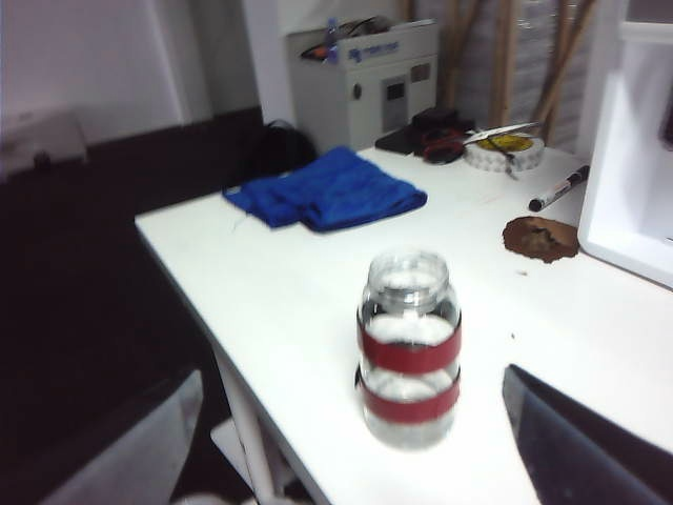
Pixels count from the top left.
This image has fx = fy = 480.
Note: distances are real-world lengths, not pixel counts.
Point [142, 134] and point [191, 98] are 0.5 meters apart.
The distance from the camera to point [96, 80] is 3.4 meters.
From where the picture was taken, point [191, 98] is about 3.7 meters away.
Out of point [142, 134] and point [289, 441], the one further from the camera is point [142, 134].
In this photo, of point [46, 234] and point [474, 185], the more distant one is point [46, 234].
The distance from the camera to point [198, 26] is 3.6 meters.
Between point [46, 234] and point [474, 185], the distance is 2.3 meters.
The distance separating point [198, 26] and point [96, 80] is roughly 0.8 meters.
